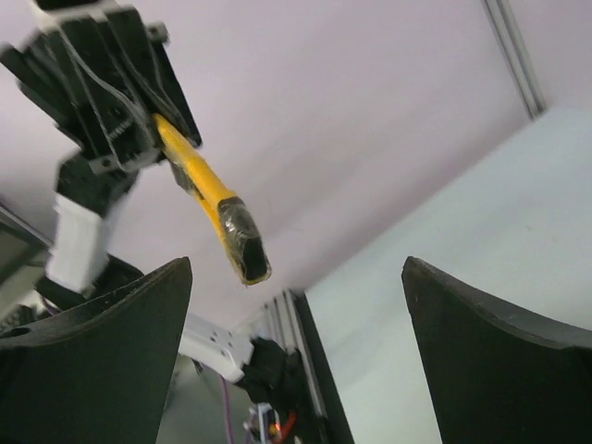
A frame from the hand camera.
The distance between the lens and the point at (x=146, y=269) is 85 cm.
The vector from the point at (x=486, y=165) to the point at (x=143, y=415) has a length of 85 cm.
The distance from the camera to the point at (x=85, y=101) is 25 cm.
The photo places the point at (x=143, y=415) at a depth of 10 cm.
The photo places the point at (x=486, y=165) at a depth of 79 cm.
